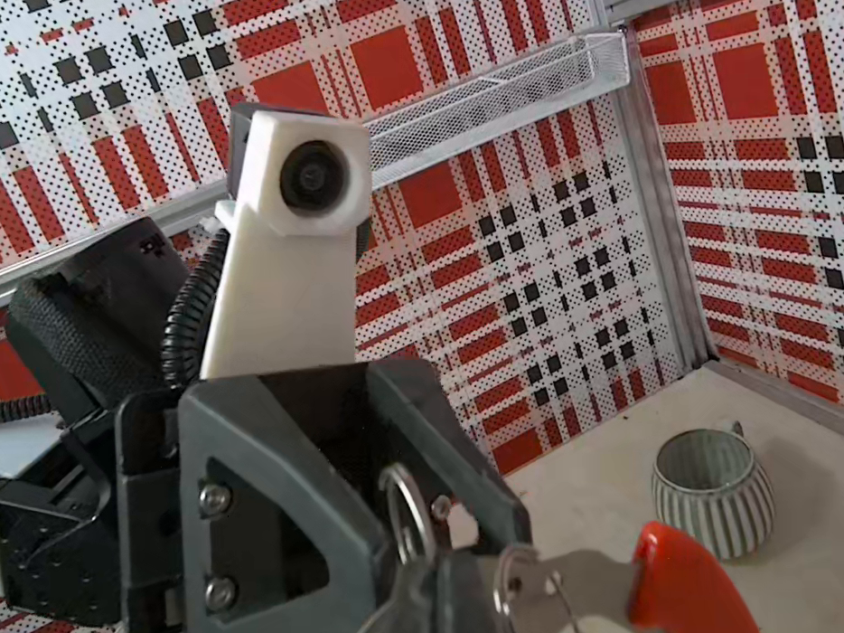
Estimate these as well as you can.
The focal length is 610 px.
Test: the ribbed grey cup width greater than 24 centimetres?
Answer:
No
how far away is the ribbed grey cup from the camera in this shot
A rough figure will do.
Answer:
51 centimetres
